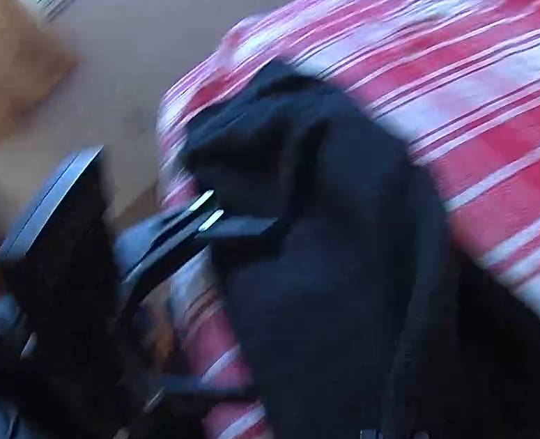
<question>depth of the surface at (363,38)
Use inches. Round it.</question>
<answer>15 inches</answer>
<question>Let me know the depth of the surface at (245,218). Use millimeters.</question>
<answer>269 millimeters</answer>
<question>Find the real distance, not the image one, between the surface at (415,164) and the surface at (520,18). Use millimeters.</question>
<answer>236 millimeters</answer>
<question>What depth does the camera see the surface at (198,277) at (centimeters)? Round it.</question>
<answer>28 centimeters</answer>
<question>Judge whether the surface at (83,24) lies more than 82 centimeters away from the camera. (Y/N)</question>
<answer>Y</answer>
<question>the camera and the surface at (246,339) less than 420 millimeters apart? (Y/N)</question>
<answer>Y</answer>
